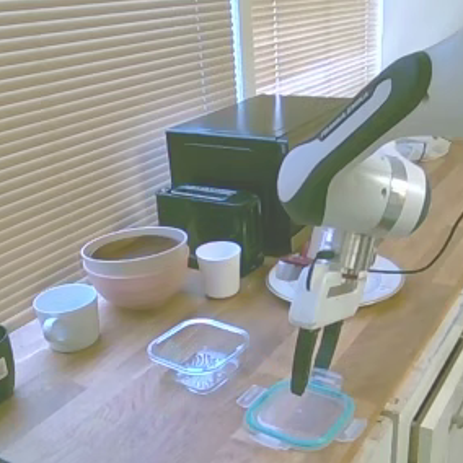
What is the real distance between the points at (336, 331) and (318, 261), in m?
0.160
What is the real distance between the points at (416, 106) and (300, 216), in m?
0.193
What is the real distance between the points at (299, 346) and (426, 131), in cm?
34.5
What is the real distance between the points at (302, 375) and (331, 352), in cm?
9.3
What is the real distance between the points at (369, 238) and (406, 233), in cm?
8.0
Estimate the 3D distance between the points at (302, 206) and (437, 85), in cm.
20.4
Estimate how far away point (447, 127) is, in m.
0.581
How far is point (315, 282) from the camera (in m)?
0.787
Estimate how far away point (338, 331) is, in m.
0.922
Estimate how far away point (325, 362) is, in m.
0.931
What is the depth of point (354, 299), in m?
0.928
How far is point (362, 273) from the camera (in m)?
0.895
